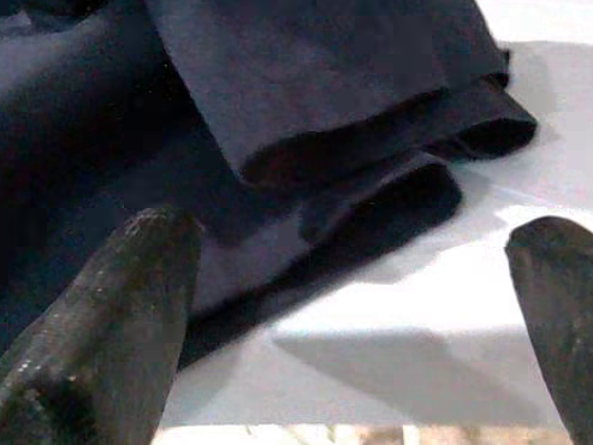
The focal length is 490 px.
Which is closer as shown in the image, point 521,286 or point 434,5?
point 521,286

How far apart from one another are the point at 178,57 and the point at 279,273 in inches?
2.46

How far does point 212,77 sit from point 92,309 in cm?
7.8

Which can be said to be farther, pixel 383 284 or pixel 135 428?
pixel 383 284

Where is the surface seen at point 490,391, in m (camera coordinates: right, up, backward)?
(0.047, -0.041, -0.116)

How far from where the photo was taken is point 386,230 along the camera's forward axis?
131mm

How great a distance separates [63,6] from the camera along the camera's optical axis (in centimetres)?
16.4

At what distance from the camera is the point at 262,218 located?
13.1 cm

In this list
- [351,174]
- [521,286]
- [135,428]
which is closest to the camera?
[135,428]

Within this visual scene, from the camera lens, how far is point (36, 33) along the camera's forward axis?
0.535 feet

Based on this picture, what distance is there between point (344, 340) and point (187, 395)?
1.73 inches

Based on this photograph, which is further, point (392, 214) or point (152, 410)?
point (392, 214)

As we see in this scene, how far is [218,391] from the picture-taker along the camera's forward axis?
0.13 m

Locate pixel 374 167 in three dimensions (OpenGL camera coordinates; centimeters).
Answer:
(2.2, 1.5, -13.4)

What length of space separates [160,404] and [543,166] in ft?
0.42

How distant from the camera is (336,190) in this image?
0.432 feet

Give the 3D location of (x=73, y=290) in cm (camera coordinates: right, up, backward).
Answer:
(-3.1, -1.0, -7.0)

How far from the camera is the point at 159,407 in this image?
82 mm

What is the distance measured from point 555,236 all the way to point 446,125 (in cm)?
6.2

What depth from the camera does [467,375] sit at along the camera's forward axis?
116mm

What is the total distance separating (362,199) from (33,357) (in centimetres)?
8.9

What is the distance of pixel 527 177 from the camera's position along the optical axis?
0.14 metres

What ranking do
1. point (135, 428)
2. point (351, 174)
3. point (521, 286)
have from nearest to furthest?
point (135, 428)
point (521, 286)
point (351, 174)
